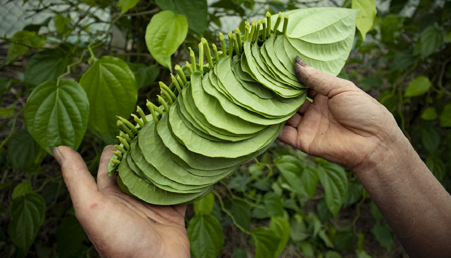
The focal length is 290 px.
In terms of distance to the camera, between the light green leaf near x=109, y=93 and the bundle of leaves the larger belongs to the light green leaf.
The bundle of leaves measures 131 millimeters across.
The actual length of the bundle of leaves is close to 311 millimeters.
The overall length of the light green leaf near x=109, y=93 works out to 93 millimeters.
